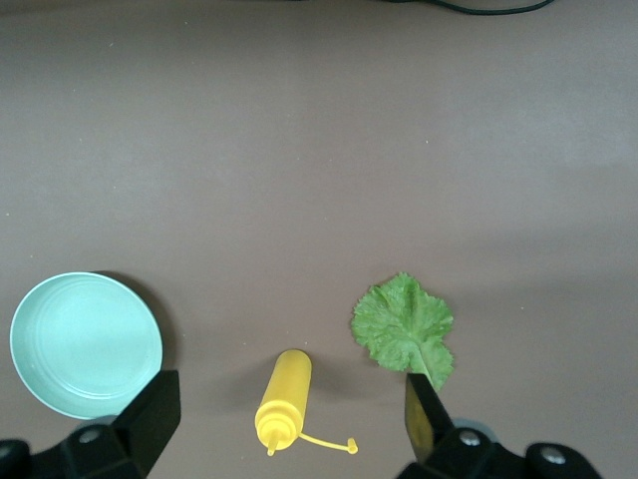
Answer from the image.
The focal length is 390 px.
> Which way do you tap the yellow bottle seen at (x=280, y=414), right or left in this view, to open the gap between it and the lettuce leaf?
Left
> A scan reads the image's pixels row by row starting from the top. Which does it reach first, the yellow bottle seen at (x=280, y=414) or the lettuce leaf?
The lettuce leaf
> If this photo were flipped top-to-bottom, which side of the lettuce leaf would the yellow bottle seen at (x=280, y=414) be on: right or left?
Left
> If someone looks at a mirrored copy of this photo, which side, right or left, should they search for the blue plate seen at (x=85, y=334)?
Right
